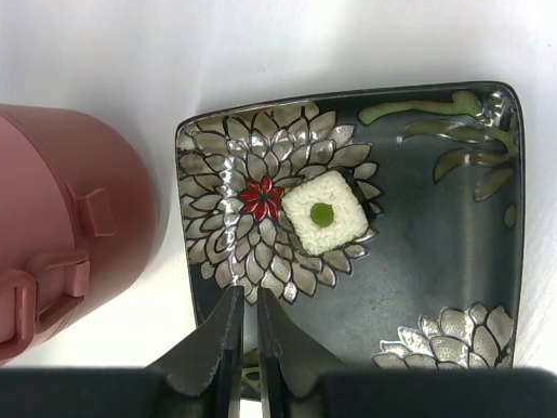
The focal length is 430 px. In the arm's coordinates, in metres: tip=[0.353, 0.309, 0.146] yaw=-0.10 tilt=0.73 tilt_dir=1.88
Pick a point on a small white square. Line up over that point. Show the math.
Small white square: pixel (328, 188)
Where the gripper would land: (312, 240)
Offset right in the picture ≈ 0.008 m
Offset up in the picture ≈ 0.029 m
Picture right, in the arm's axes = (cos(yaw), sin(yaw)) = (cos(-0.10), sin(-0.10)) = (0.995, -0.100)
Picture up, in the arm's axes = (-sin(yaw), cos(yaw)) = (0.100, 0.995)
Move = offset right · picture right + offset up · picture up = 0.008 · (0.995, -0.100) + 0.029 · (0.100, 0.995) = (0.011, 0.028) m
Goal = tip + move = (0.353, 0.309) + (0.011, 0.028) = (0.364, 0.337) m
Distance to move = √(0.011² + 0.028²) = 0.030 m
Lined up before the move (within 0.02 m)? 0.030 ≥ 0.02, so no
